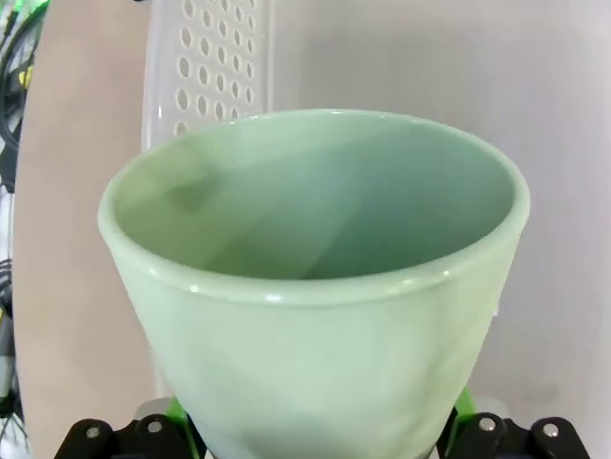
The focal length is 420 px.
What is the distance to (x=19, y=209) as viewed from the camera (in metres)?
0.262

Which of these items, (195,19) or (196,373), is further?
(195,19)

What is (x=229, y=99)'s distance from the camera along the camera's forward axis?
6.74 inches

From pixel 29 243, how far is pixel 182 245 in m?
0.223

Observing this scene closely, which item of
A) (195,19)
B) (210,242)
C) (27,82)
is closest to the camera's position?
(210,242)

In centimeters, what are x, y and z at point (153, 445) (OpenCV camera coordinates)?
(-3.5, 5.0, 8.5)

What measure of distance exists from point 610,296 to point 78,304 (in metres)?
0.297

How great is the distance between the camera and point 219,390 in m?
0.068

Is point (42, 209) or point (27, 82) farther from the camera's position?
point (27, 82)

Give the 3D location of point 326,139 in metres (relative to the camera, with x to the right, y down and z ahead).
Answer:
(0.006, -0.024, 0.113)

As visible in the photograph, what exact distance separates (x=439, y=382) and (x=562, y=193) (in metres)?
0.139

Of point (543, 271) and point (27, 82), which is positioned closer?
point (543, 271)

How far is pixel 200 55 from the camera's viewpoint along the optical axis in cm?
14.5

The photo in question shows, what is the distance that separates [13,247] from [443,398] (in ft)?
1.014

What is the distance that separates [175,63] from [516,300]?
16.8cm

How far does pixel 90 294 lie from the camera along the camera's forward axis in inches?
9.40

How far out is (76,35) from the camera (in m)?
0.252

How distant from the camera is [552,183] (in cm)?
16.8

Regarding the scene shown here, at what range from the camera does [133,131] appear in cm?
23.1

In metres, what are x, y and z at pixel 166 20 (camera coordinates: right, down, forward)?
(-0.046, -0.069, 0.123)

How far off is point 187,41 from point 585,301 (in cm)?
19.7

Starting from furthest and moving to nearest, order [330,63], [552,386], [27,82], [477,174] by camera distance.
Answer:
1. [27,82]
2. [330,63]
3. [552,386]
4. [477,174]

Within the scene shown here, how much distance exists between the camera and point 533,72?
0.170 m
